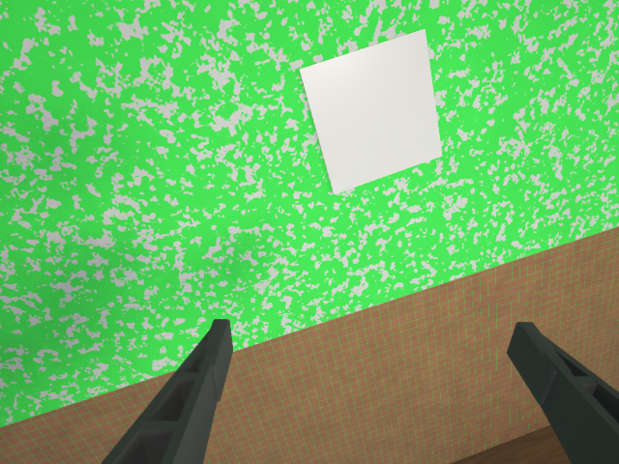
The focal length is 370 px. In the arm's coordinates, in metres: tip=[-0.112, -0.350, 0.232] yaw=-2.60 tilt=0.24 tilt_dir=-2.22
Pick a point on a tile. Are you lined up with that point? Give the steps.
Tile: pixel (374, 110)
Spot straight below the gripper: (282, 185)
Error right in the picture ≈ 0.075 m
Error up in the picture ≈ 0.059 m
Picture right, in the arm's axes = (cos(yaw), sin(yaw)) = (cos(-2.60), sin(-2.60)) = (-0.857, -0.516)
Picture up, in the arm's axes = (-sin(yaw), cos(yaw)) = (0.516, -0.857)
Move = error right · picture right + error up · picture up = 0.075 · (-0.857, -0.516) + 0.059 · (0.516, -0.857) = (-0.034, -0.089) m
Goal = tip + move = (-0.112, -0.350) + (-0.034, -0.089) = (-0.146, -0.439) m
Length of the move = √((-0.034)² + (-0.089)²) = 0.095 m
Lined up (within 0.02 m)? 0.095 ≥ 0.02, so no
